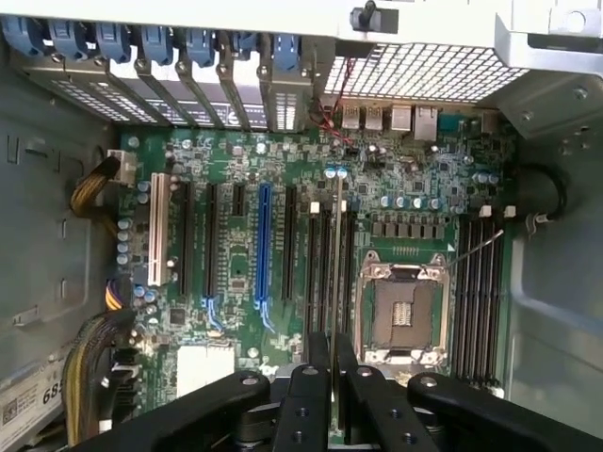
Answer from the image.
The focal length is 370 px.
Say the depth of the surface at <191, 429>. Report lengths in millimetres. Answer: around 81 millimetres
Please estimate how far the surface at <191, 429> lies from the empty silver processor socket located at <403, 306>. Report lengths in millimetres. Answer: around 248 millimetres
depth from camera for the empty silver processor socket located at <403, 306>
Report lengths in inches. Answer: around 12.0 inches
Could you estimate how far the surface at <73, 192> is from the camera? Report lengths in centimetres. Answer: around 24.2 centimetres
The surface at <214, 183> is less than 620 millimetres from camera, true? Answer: yes
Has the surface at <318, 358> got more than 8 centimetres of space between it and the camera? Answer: yes
